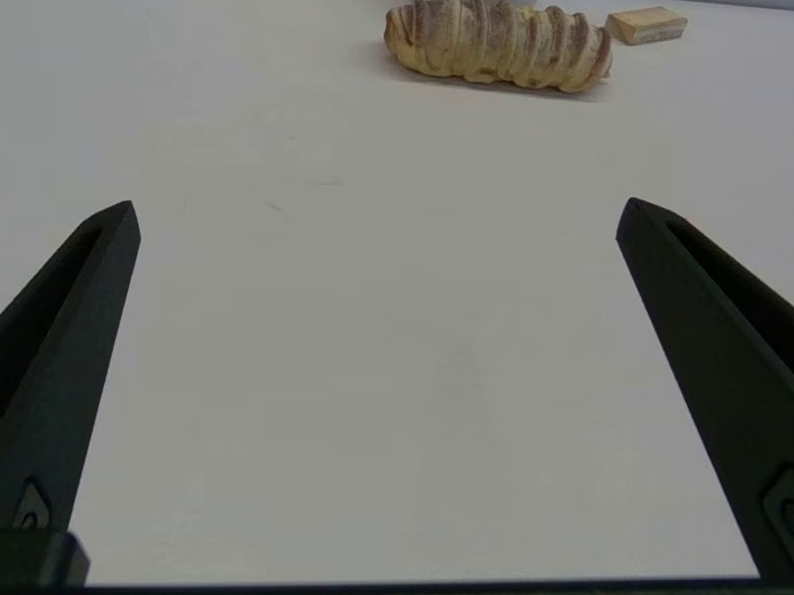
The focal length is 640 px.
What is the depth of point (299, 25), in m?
0.479
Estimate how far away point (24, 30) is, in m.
0.441
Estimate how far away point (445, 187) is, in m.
0.337
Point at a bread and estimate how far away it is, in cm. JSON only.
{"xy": [472, 41], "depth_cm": 41.1}
